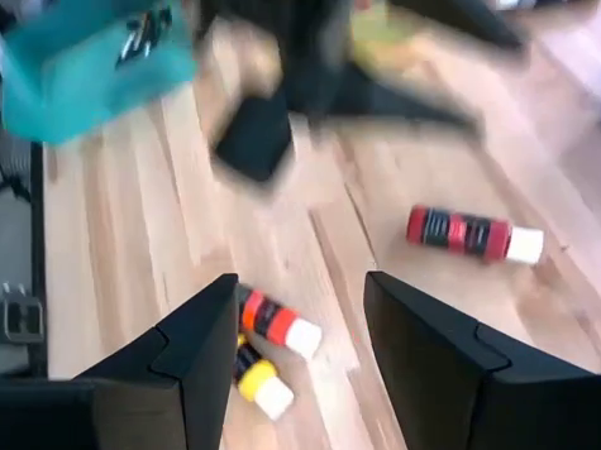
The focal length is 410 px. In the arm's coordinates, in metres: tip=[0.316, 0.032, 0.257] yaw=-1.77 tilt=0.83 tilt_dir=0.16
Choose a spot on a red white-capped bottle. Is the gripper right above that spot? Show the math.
Red white-capped bottle: at (463, 234)
Going straight down, the gripper lands at: (400, 367)
Offset right in the picture ≈ 0.063 m
Offset up in the picture ≈ 0.097 m
Picture right, in the arm's axes = (cos(yaw), sin(yaw)) = (cos(-1.77), sin(-1.77)) = (-0.198, -0.980)
Picture up, in the arm's axes = (-sin(yaw), cos(yaw)) = (0.980, -0.198)
Move = offset right × picture right + offset up × picture up = 0.063 × (-0.198, -0.980) + 0.097 × (0.980, -0.198) = (0.083, -0.081) m
Target = tip + move = (0.316, 0.032) + (0.083, -0.081) = (0.399, -0.049) m
Distance to move = √(0.083² + (-0.081)²) = 0.116 m
Lined up (within 0.02 m)? 0.116 ≥ 0.02, so no
